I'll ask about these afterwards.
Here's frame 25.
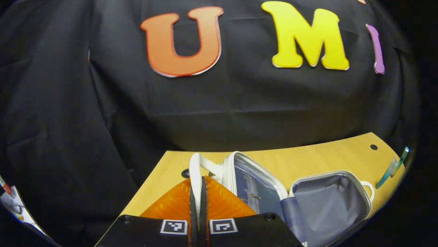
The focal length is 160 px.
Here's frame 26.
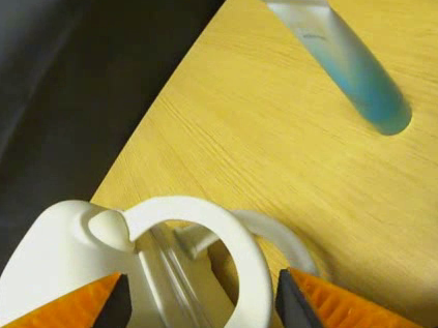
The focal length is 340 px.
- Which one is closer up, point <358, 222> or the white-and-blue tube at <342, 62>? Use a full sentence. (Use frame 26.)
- The nearer to the camera, of point <358, 222> and the white-and-blue tube at <342, 62>, is the white-and-blue tube at <342, 62>.
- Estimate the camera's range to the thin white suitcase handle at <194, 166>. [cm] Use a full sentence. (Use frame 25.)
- From the lens, the thin white suitcase handle at <194, 166> is about 13.4 cm away.
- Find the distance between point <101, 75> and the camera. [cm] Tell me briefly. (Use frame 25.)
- The camera is separated from point <101, 75> by 44.7 cm.
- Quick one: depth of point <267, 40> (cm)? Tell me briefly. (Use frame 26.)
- Point <267, 40> appears at a camera distance of 36.4 cm.
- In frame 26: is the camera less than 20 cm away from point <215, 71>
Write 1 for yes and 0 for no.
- 0
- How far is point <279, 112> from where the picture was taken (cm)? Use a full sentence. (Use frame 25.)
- Seen from the camera, point <279, 112> lies at a depth of 51.9 cm.
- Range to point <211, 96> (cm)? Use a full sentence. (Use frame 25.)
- The estimated depth of point <211, 96> from the camera is 51.1 cm.
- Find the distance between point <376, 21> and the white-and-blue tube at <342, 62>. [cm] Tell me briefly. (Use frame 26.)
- Point <376, 21> and the white-and-blue tube at <342, 62> are 15.6 cm apart.
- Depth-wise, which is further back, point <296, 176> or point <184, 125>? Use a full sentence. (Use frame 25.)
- In terms of distance to the camera, between point <296, 176> and point <184, 125> the larger belongs to point <184, 125>.
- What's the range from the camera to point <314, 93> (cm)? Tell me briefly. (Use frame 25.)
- Point <314, 93> has a depth from the camera of 47.7 cm.
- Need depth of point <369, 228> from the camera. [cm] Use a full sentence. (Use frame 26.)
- Seen from the camera, point <369, 228> lies at a depth of 19.6 cm.
